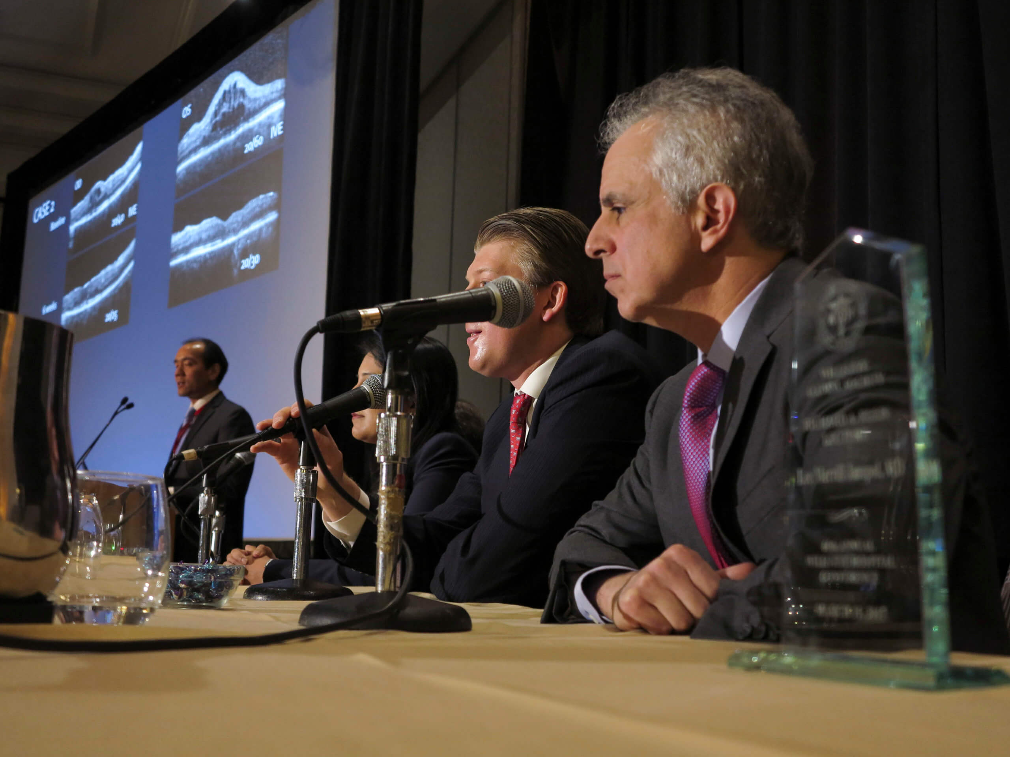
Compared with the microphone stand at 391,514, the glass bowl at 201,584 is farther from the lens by 166 millimetres.
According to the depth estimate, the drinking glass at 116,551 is 944 millimetres from the camera.
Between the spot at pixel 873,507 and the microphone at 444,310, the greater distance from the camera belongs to the microphone at 444,310.
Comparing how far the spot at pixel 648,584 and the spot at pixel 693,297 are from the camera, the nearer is the spot at pixel 648,584.
